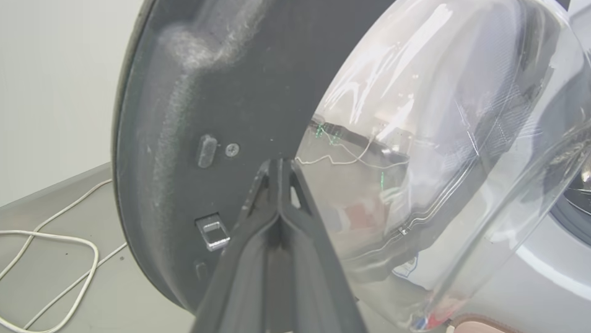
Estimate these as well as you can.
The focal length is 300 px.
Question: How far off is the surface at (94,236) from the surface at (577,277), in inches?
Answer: 39.5 inches

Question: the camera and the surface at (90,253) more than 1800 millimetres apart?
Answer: No

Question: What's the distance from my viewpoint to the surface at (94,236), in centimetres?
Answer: 76.1 centimetres

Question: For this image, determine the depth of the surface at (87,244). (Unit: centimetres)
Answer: 74.0 centimetres

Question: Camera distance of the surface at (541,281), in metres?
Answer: 0.512 metres

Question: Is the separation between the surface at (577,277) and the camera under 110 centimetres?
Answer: Yes

